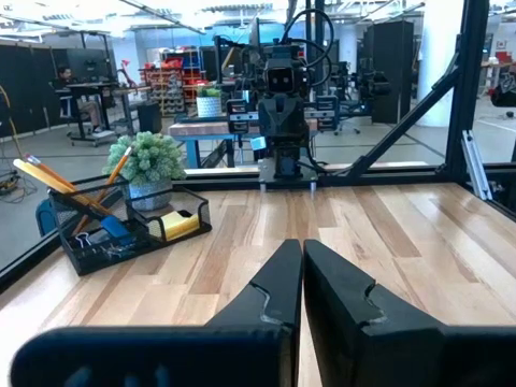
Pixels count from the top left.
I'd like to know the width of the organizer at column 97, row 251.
Approximately 126 mm.

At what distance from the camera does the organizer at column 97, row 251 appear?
Approximately 486 mm.

